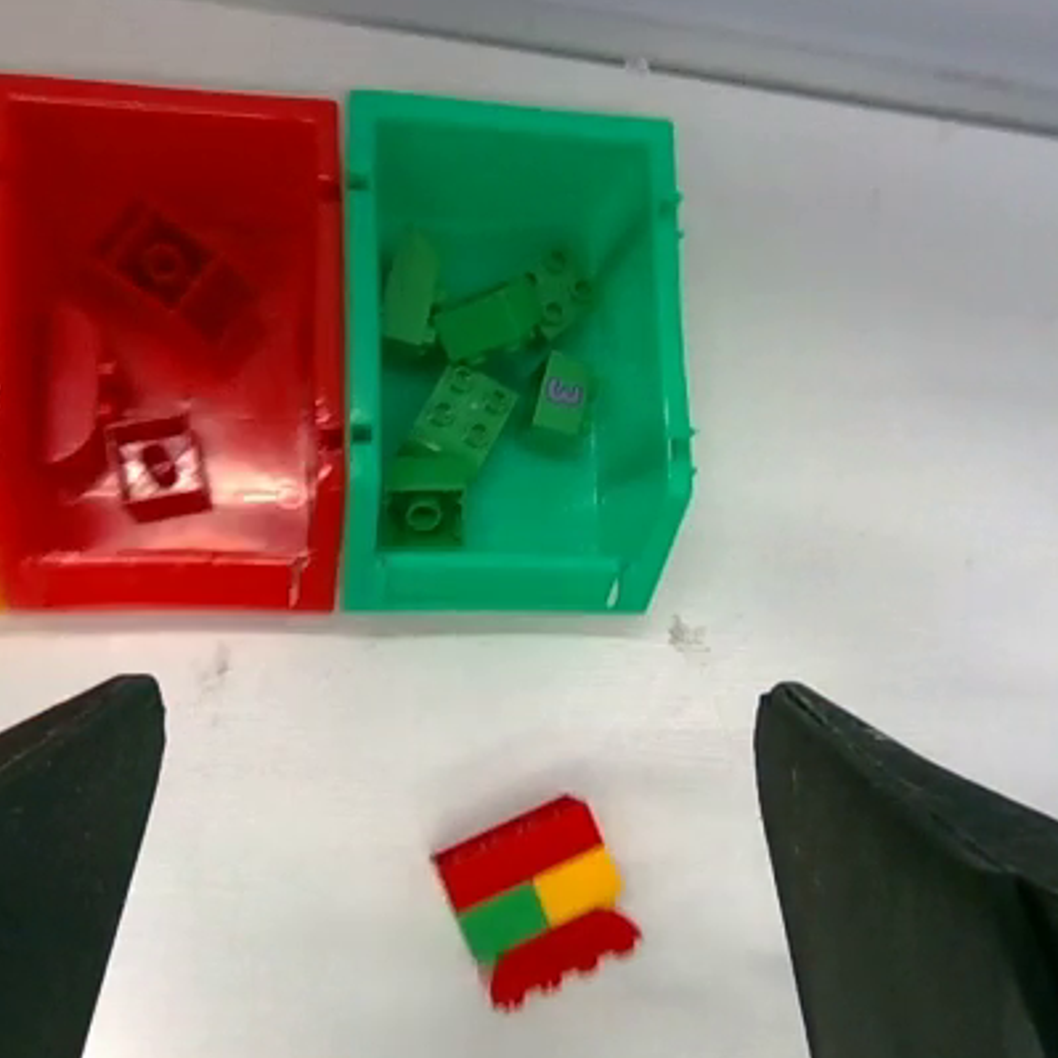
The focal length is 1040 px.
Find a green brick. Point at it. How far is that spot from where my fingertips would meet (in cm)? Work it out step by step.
Where the fingertips would meet: pixel (449, 702), depth: about 14.9 cm
Green brick: pixel (502, 924), depth: about 38.8 cm
Ahead = object depth - fingertip depth = 38.8 - 14.9 = 23.9 cm
Right of the fingertips: about 1.1 cm
Down from the fingertips: about 11.0 cm
Total distance = sqrt(ahead^2 + right^2 + down^2) = sqrt(23.9^2 + 1.1^2 + 11.0^2) = 26.3 cm
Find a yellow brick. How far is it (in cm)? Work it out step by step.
Position in the image: (584, 884)
Edges: (543, 900), (617, 872)
Apparent size = sqrt((617 - 543)^2 + (900 - 872)^2) = 79 px
Real size: about 3.0 cm
Depth = focal length * real size / apparent size = 1040 * 3.0 / 79 = 39.5 cm
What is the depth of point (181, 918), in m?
0.399
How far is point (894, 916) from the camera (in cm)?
9.6
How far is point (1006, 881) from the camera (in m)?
0.078
